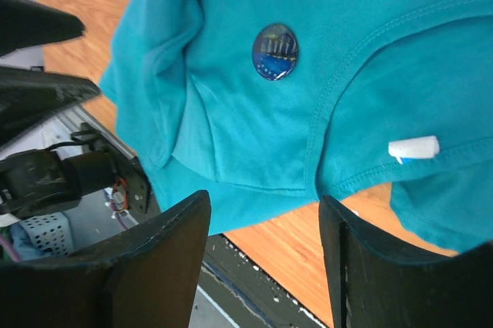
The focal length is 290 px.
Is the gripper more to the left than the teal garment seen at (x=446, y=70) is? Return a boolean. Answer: True
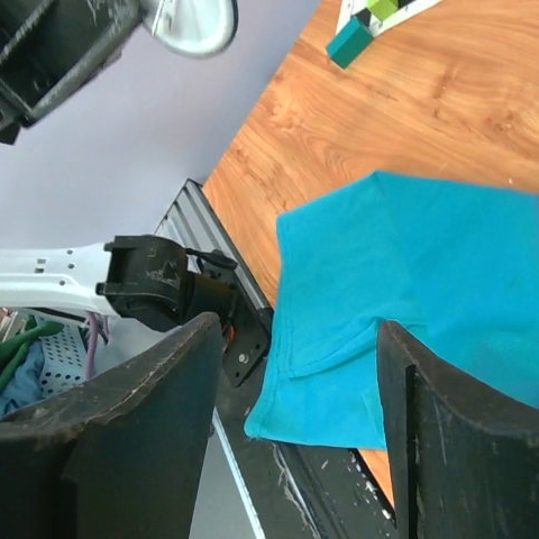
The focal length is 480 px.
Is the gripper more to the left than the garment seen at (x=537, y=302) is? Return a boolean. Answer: True
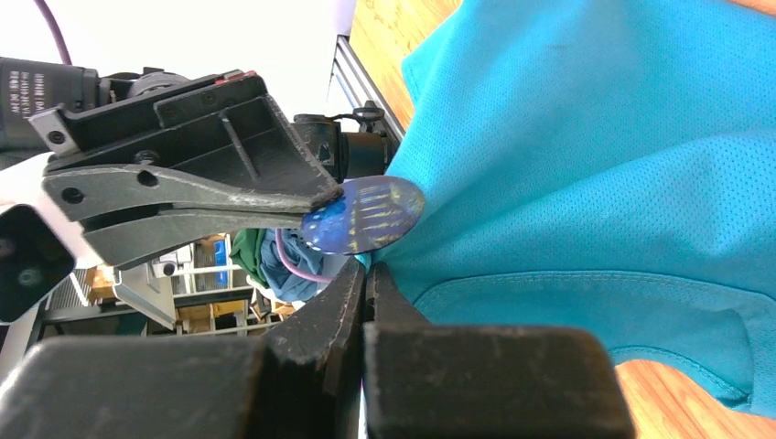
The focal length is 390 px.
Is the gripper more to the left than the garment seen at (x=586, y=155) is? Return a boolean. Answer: True
